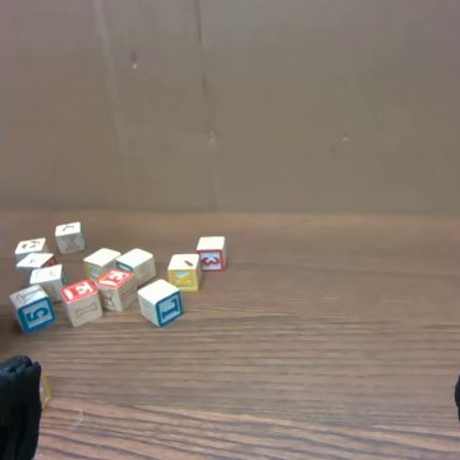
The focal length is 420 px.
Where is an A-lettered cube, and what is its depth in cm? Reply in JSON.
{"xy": [79, 294], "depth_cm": 40.4}
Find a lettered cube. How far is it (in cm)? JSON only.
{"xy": [31, 302], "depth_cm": 40.0}
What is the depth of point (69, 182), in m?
0.68
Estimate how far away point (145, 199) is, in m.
0.67
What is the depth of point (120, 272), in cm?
44.1
